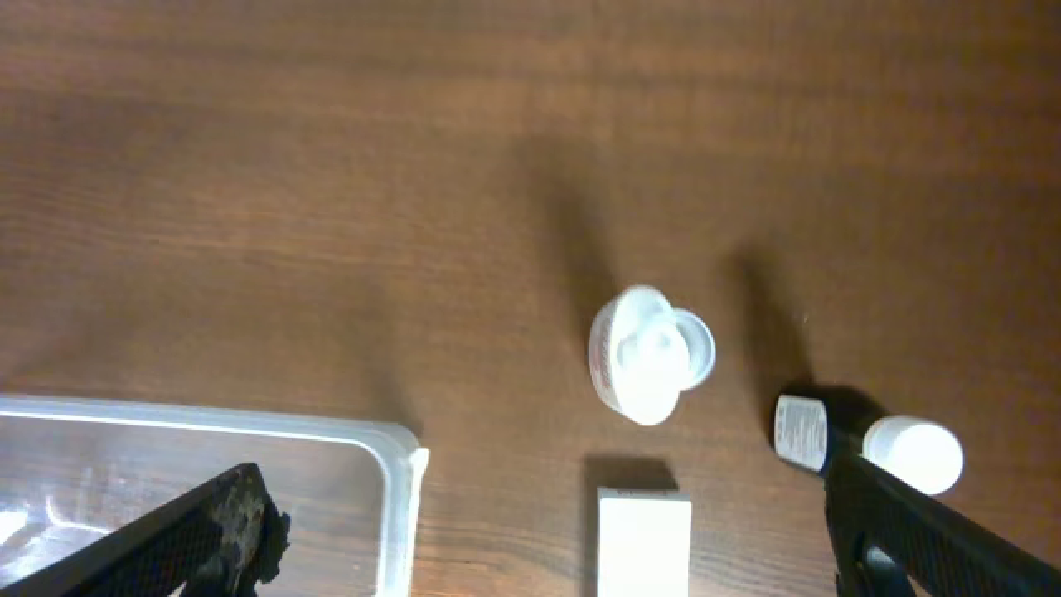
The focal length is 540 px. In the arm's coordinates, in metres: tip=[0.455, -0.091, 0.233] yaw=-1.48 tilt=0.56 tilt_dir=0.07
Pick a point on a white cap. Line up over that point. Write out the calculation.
White cap: pixel (912, 446)
Where the gripper would land: (520, 405)
Gap right in the image ≈ 0.162 m
Gap up in the image ≈ -0.009 m
Image right, in the arm's axes = (cos(yaw), sin(yaw)) = (cos(-1.48), sin(-1.48)) = (0.091, -0.996)
Image up, in the arm's axes = (-sin(yaw), cos(yaw)) = (0.996, 0.091)
Move = gap right × image right + gap up × image up = 0.162 × (0.091, -0.996) + (-0.009) × (0.996, 0.091) = (0.006, -0.162) m
Goal = tip + move = (0.455, -0.091) + (0.006, -0.162) = (0.461, -0.253) m
Distance to move = √(0.006² + (-0.162)²) = 0.162 m
Lined up to begin with (within 0.02 m)? 0.162 ≥ 0.02, so no
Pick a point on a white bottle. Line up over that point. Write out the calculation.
White bottle: pixel (650, 339)
Where the gripper would land: (520, 405)
Gap right in the image ≈ 0.054 m
Gap up in the image ≈ 0.034 m
Image right, in the arm's axes = (cos(yaw), sin(yaw)) = (cos(-1.48), sin(-1.48)) = (0.091, -0.996)
Image up, in the arm's axes = (-sin(yaw), cos(yaw)) = (0.996, 0.091)
Move = gap right × image right + gap up × image up = 0.054 × (0.091, -0.996) + 0.034 × (0.996, 0.091) = (0.039, -0.051) m
Goal = tip + move = (0.455, -0.091) + (0.039, -0.051) = (0.494, -0.142) m
Distance to move = √(0.039² + (-0.051)²) = 0.064 m
Lined up to begin with (within 0.02 m)? 0.064 ≥ 0.02, so no
